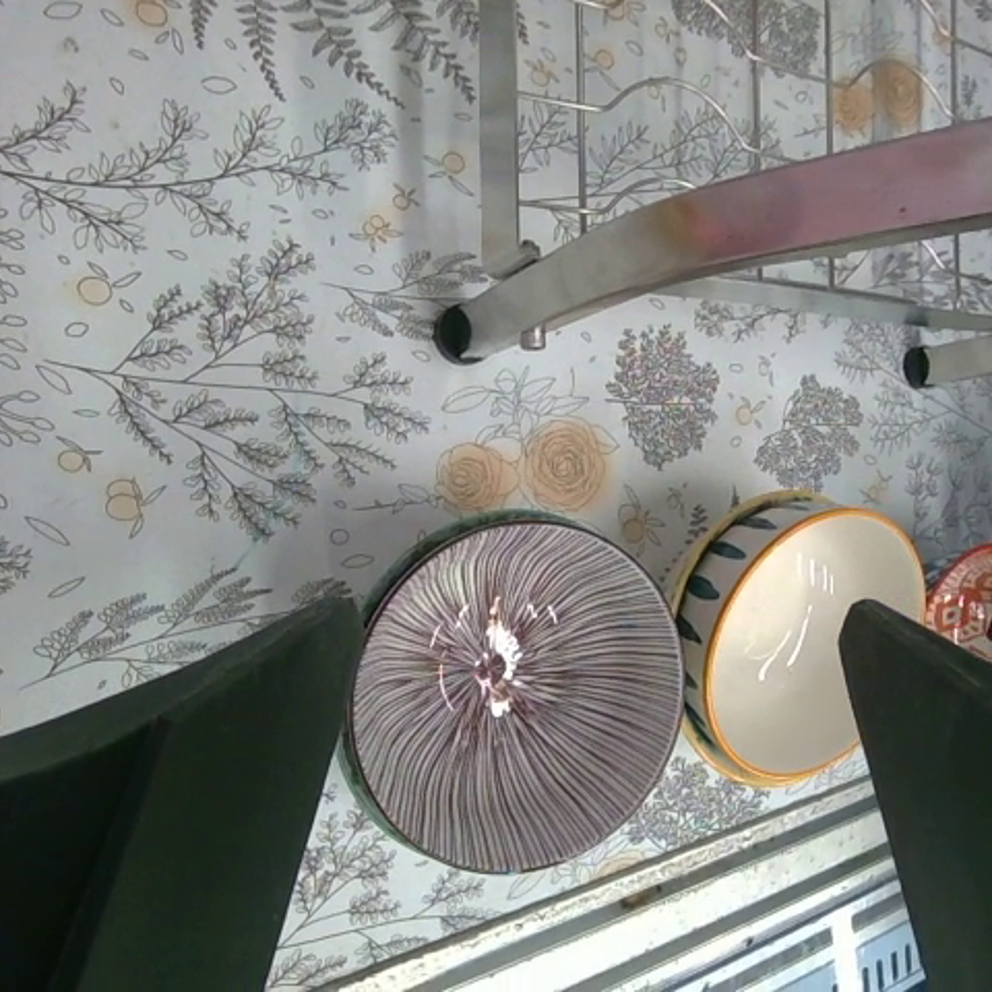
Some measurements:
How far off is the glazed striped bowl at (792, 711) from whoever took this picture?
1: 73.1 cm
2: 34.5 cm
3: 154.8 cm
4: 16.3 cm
2
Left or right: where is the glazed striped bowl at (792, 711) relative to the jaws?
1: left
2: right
2
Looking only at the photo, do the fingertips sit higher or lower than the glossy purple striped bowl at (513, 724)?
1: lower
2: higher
2
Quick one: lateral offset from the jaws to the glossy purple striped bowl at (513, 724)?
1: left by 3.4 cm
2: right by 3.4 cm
1
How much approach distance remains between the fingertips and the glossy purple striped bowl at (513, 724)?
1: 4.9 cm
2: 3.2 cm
1
